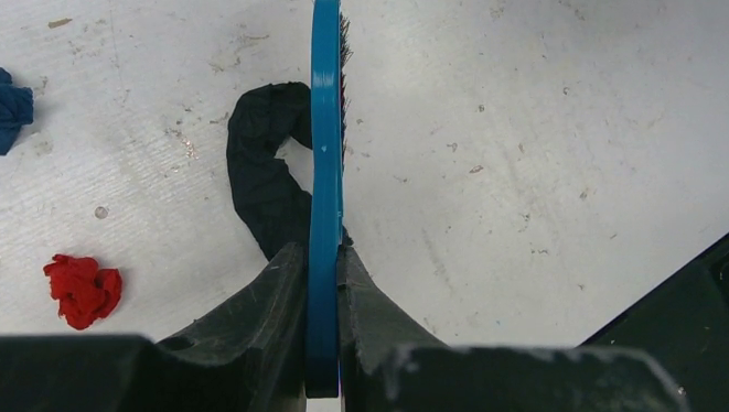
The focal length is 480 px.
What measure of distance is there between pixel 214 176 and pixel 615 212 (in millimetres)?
308

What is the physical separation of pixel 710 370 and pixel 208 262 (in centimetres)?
41.6

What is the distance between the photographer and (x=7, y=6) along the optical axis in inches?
9.79

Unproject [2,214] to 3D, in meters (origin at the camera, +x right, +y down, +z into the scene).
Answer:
(-0.195, 0.005, 0.245)

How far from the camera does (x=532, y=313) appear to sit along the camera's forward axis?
0.36 metres

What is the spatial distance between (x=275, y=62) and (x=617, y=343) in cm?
33.3

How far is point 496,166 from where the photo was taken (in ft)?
1.15

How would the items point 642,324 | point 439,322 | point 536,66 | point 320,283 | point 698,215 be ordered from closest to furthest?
point 320,283 → point 439,322 → point 536,66 → point 642,324 → point 698,215

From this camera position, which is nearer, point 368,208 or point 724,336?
point 368,208

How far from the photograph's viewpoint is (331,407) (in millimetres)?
304

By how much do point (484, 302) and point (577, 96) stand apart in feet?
0.58

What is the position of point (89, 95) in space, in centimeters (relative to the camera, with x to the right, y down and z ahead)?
(-15.7, -6.3, 26.2)

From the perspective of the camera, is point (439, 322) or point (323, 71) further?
point (439, 322)

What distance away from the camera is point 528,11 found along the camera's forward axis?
1.202 feet

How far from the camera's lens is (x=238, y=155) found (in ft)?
0.90

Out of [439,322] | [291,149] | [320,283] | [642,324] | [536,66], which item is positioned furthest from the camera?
[642,324]

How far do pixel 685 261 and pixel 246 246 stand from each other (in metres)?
0.36

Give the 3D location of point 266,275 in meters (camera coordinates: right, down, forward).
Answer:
(-0.024, 0.017, 0.114)

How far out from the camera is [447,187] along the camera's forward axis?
0.34 m

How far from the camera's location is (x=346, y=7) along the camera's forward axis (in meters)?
0.32

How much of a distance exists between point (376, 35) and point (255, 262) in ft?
0.56

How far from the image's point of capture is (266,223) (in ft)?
0.93
